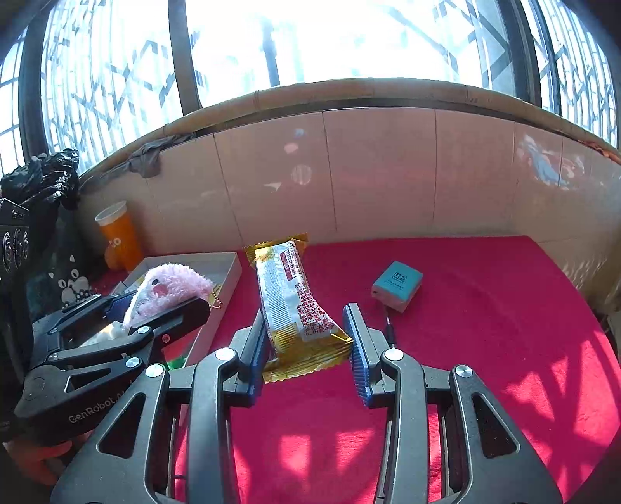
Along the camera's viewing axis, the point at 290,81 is 0.44 metres out.
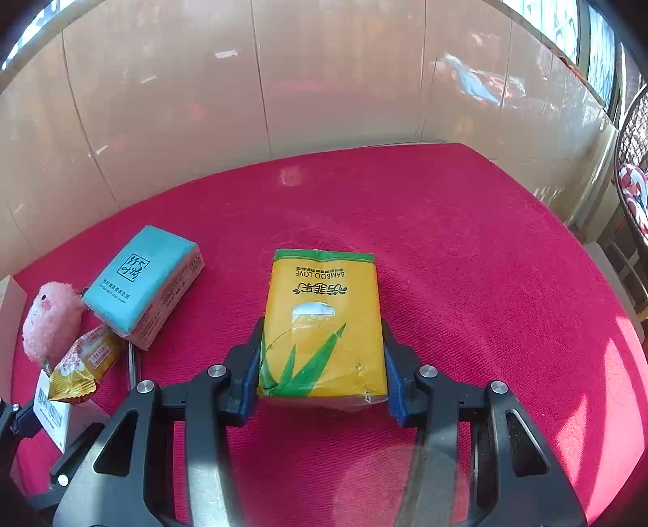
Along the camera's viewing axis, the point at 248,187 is 0.21 metres out.
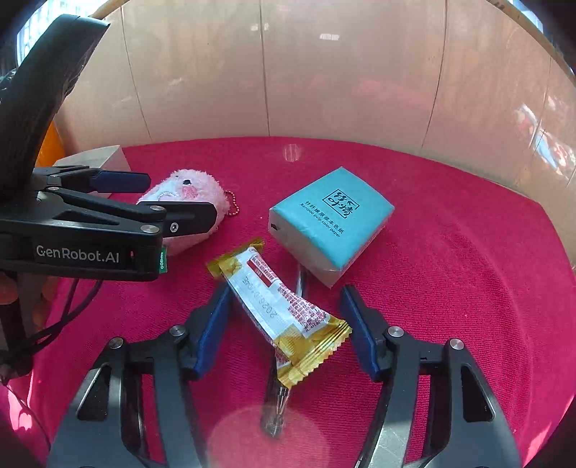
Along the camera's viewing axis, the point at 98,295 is 0.13 metres out.
